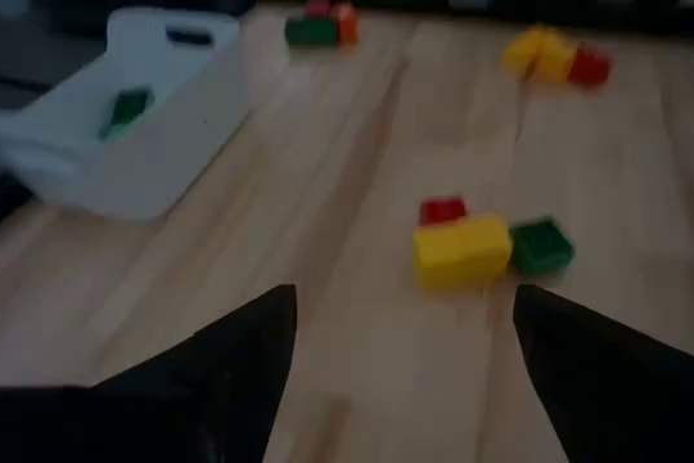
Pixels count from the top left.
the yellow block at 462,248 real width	4.2 centimeters
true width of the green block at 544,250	3.6 centimeters
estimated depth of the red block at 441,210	30.2 centimeters
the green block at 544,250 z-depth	27.2 centimeters
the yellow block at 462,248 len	6.3 centimeters
